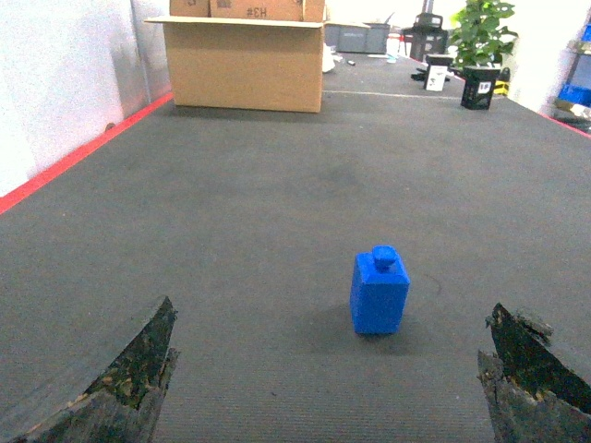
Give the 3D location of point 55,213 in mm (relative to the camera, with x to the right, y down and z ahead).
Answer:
(-381, -27, 571)

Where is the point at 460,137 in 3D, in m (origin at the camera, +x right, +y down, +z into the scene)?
(0.419, -0.250, 0.997)

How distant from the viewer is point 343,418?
308 mm

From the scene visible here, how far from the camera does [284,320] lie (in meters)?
0.393

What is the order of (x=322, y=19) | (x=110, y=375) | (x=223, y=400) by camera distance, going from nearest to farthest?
(x=110, y=375) → (x=223, y=400) → (x=322, y=19)

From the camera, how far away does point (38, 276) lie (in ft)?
1.448

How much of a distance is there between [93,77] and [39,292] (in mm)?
663

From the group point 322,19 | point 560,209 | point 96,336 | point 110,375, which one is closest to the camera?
point 110,375

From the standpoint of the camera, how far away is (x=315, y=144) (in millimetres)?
897

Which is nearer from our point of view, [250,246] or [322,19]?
[250,246]

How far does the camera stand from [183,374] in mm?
334

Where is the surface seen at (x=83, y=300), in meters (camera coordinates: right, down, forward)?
(-0.242, 0.076, 0.409)

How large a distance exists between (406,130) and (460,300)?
0.715 m

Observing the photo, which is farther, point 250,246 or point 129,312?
point 250,246

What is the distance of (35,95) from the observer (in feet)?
2.276

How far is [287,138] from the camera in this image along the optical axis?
36.42 inches

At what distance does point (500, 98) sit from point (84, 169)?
4.870 ft

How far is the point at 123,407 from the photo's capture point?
0.242ft

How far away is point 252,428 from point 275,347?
0.263ft

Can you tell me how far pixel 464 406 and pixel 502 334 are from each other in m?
0.272

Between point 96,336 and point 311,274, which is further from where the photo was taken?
point 311,274

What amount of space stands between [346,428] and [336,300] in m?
0.145

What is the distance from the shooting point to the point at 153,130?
947 mm
